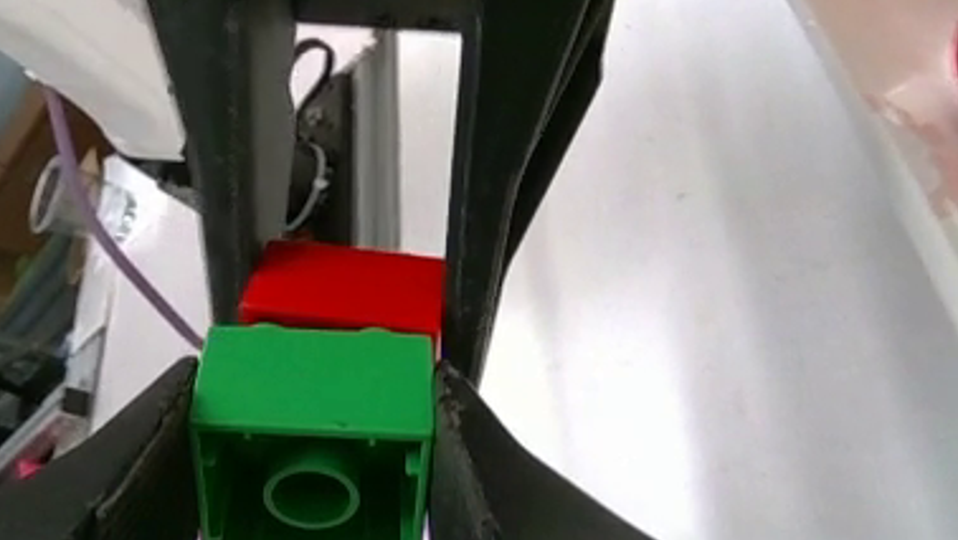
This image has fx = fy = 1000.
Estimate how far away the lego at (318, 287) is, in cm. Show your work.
Physical size ≈ 3.1 cm
Edges: (250, 279), (441, 302)
Apparent size = √((441 − 250)² + (302 − 279)²) = 192 px
Depth = focal length × physical size ÷ apparent size = 1000 × 3.1 ÷ 192 = 16.1 cm
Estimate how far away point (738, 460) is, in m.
0.372
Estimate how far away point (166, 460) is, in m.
0.114
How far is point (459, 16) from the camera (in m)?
0.201
